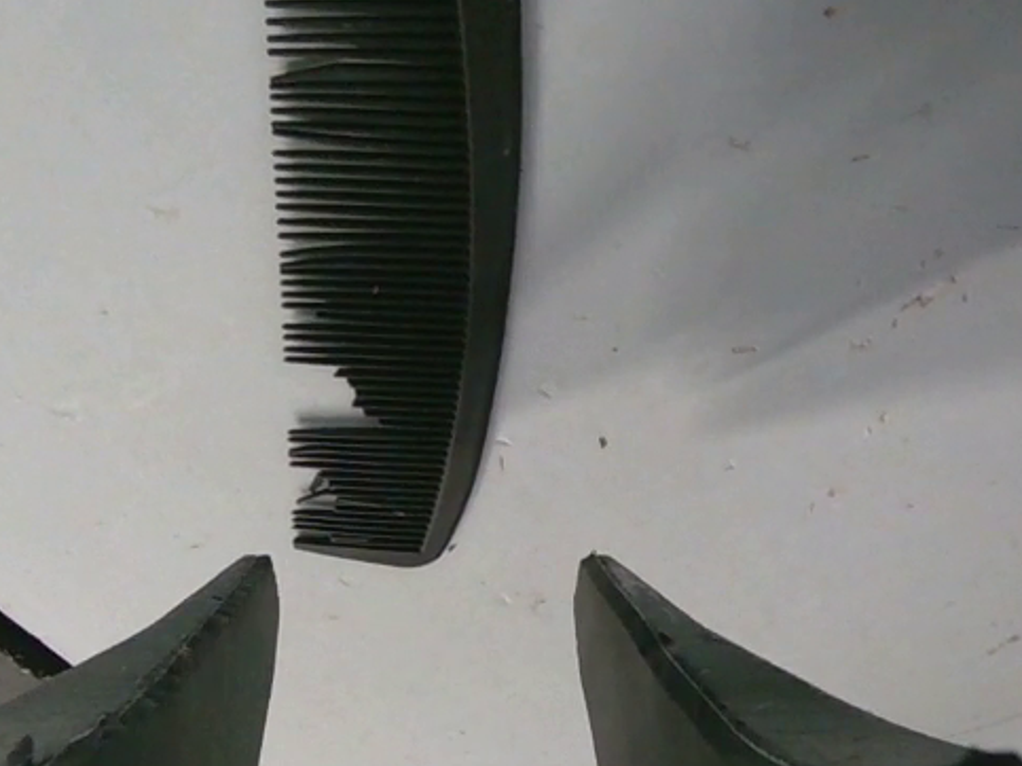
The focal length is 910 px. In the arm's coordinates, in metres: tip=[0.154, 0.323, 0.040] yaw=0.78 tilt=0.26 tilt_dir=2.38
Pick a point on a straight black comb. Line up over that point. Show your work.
Straight black comb: at (392, 24)
Spot straight below the gripper: (426, 477)
Error right in the image ≈ -0.005 m
Error up in the image ≈ 0.078 m
Image right, in the arm's axes = (cos(yaw), sin(yaw)) = (cos(0.78), sin(0.78)) = (0.711, 0.703)
Image up, in the arm's axes = (-sin(yaw), cos(yaw)) = (-0.703, 0.711)
Move = error right × image right + error up × image up = -0.005 × (0.711, 0.703) + 0.078 × (-0.703, 0.711) = (-0.058, 0.052) m
New position = tip + move = (0.154, 0.323) + (-0.058, 0.052) = (0.096, 0.375) m
Distance to move = √((-0.058)² + 0.052²) = 0.078 m
Lined up before moving (within 0.02 m)? 0.078 ≥ 0.02, so no
